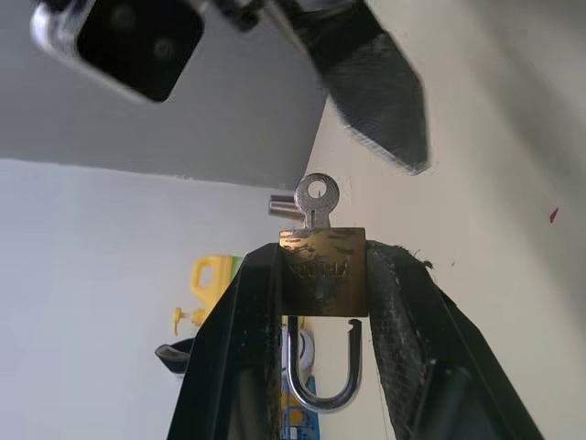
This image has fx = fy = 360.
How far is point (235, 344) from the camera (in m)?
0.06
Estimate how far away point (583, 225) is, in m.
0.15
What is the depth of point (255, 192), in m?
0.90
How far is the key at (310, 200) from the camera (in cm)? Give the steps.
Real span ≈ 1.4 cm
Edges: (294, 200), (339, 200)
Span in pixels = 339 − 294 = 45 px
Distance = focal length × real span / span in pixels = 360 × 1.4 / 45 = 11.2 cm
